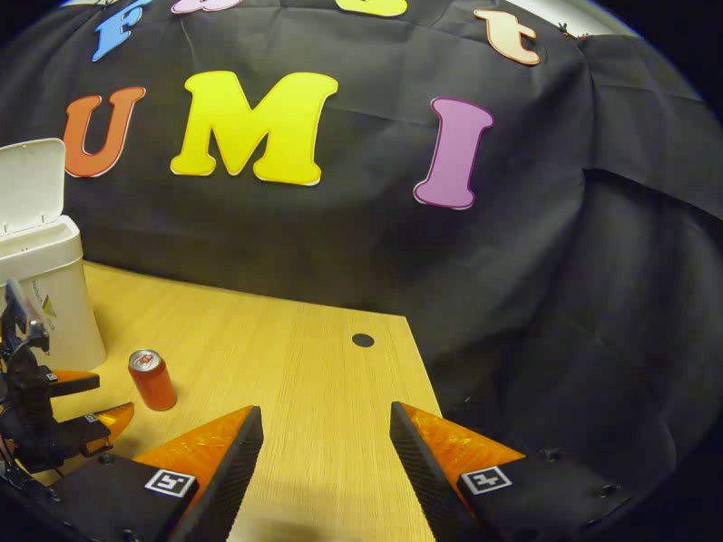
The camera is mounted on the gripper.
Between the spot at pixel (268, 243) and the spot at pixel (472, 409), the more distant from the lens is the spot at pixel (472, 409).
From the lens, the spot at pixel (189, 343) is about 0.509 m away.
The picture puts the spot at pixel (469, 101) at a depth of 0.544 m.
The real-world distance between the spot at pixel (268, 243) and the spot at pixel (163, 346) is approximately 0.361 m.
